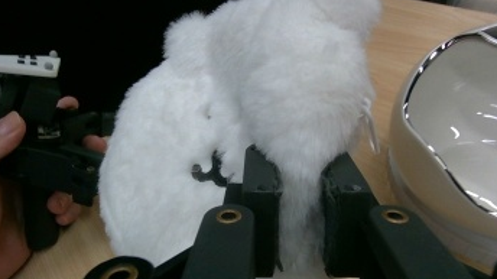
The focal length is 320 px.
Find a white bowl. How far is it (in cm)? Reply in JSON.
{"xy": [481, 133], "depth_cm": 24.4}
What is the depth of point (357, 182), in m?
0.07
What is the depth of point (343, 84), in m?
0.08
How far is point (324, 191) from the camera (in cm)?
8.1
